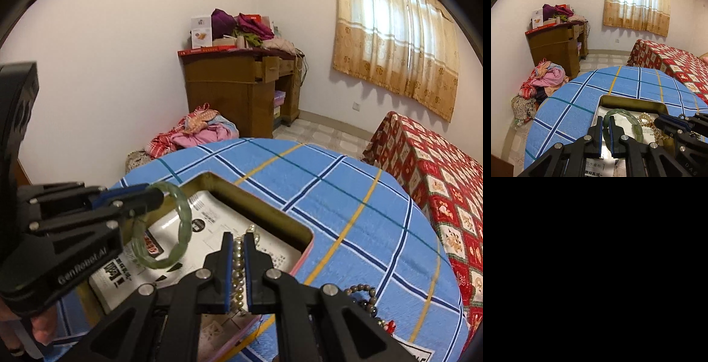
Using depth, how far is the wooden desk near (557, 49) from the spot at (615, 103)? No need to be exact.
=> approx. 1033 millimeters
which of the red bed near (681, 64) and the open pink tin box near (632, 100) does the camera see from farther away
=> the red bed
nearer the camera? the pearls near (649, 124) or the wooden desk near (557, 49)
=> the pearls
